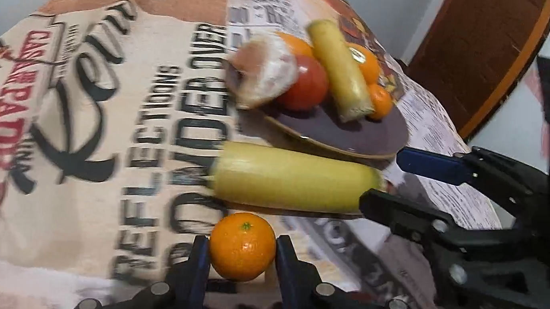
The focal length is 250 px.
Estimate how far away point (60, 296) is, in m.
0.09
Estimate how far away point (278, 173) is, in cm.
13.6
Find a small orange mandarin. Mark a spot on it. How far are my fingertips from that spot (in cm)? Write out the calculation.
Where the fingertips would meet: at (243, 244), depth: about 13.1 cm
Small orange mandarin: at (242, 239), depth: about 10.8 cm
Forward = object depth - fingertip depth = 10.8 - 13.1 = -2.3 cm
Right of the fingertips: about 0.0 cm
Down from the fingertips: about -0.8 cm
Total distance = sqrt(forward^2 + right^2 + down^2) = sqrt((-2.3)^2 + 0.0^2 + (-0.8)^2) = 2.4 cm
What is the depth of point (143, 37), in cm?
23.9
